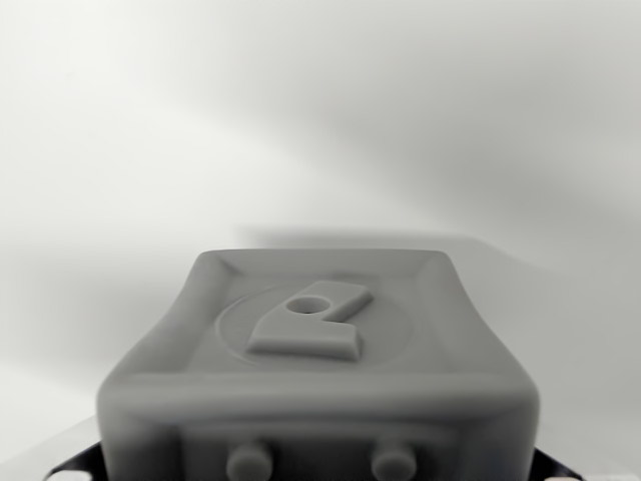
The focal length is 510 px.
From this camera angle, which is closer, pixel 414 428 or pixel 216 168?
pixel 414 428

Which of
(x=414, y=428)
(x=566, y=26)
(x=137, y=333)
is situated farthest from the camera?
(x=137, y=333)

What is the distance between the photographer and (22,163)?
0.129 m

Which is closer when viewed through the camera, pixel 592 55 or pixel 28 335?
pixel 592 55

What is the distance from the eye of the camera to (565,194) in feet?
0.426

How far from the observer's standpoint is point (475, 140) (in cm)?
12.6

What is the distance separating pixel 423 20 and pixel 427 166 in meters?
0.034

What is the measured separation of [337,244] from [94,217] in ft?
0.207

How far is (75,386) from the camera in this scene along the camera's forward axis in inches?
5.76

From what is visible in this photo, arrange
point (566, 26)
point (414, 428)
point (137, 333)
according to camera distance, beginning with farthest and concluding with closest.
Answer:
point (137, 333) → point (566, 26) → point (414, 428)

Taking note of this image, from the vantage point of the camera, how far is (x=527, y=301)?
138 millimetres

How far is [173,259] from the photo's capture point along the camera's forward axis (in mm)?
135

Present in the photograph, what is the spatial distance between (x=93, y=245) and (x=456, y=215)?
95 mm

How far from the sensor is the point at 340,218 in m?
0.132

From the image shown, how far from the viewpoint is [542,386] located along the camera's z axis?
0.476 ft

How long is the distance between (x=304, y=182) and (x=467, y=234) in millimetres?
44

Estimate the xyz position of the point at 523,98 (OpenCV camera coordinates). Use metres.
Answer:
(0.047, -0.035, 0.123)

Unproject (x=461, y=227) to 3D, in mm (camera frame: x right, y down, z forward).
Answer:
(34, -4, 132)

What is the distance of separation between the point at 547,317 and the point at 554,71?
64 mm

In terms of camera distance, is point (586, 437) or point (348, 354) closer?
point (348, 354)

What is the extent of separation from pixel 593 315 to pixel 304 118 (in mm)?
94

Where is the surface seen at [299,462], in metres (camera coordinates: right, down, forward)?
(-0.004, 0.031, 0.071)

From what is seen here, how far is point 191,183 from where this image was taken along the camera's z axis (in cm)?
13.0
